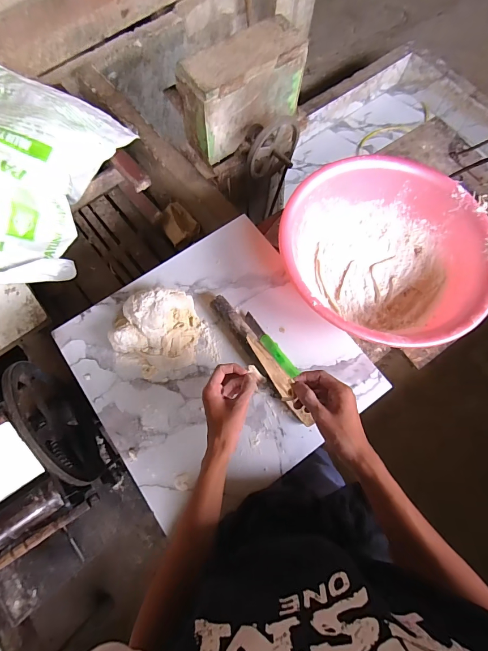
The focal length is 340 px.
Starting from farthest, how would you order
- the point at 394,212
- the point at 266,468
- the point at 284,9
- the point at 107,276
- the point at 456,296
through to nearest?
1. the point at 284,9
2. the point at 107,276
3. the point at 394,212
4. the point at 456,296
5. the point at 266,468

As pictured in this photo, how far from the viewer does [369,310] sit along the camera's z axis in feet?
2.350

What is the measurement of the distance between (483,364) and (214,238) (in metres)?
1.526

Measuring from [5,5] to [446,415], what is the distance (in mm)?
2349

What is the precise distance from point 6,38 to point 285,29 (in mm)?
922

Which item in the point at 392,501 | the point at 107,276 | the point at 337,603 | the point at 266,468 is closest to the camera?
the point at 337,603

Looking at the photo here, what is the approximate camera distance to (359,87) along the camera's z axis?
1.817 m

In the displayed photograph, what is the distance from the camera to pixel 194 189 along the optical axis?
3.461 ft

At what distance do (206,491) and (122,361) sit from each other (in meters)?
0.333

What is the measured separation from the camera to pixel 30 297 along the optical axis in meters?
0.930

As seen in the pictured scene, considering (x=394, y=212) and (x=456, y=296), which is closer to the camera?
(x=456, y=296)

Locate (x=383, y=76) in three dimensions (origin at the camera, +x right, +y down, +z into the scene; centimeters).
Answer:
(79.4, -141.6, 192.2)

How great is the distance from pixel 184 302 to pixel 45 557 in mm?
650

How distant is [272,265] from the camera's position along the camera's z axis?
29.05 inches

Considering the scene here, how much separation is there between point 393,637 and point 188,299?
0.561 m

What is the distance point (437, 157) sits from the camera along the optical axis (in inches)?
33.93

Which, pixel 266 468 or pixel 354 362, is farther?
pixel 354 362

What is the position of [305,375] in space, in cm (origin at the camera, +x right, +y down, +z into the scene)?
(9.1, 7.3, 49.8)

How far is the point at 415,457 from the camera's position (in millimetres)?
1659

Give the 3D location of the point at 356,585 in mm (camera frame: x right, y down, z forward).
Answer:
(101, 233, 302)

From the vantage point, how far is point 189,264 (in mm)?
742

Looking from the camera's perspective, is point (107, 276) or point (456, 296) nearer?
point (456, 296)

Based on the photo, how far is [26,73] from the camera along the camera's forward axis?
3.942 ft
